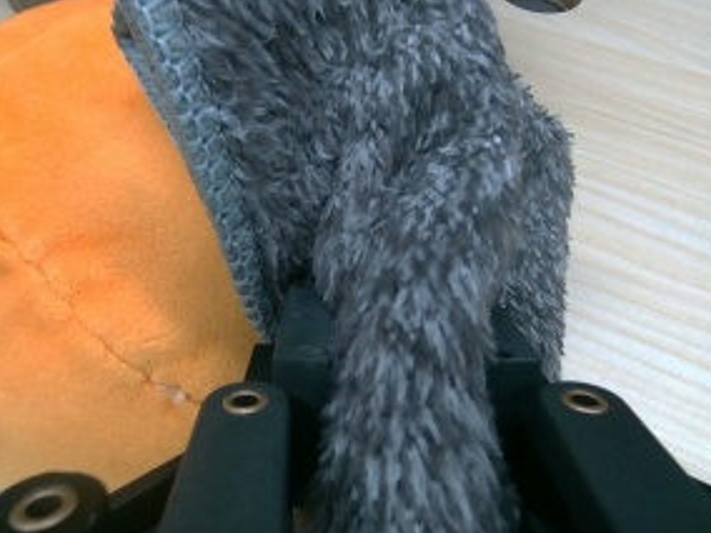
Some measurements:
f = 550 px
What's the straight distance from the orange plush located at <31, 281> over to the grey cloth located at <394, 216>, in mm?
The distance is about 75 mm.
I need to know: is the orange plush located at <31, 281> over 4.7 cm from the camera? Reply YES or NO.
YES
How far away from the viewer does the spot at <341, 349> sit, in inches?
It's about 3.1 in away.
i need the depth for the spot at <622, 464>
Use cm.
The depth is 6.0 cm.
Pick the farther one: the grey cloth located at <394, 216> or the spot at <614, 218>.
the spot at <614, 218>
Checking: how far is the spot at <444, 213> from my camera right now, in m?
Around 0.083 m.
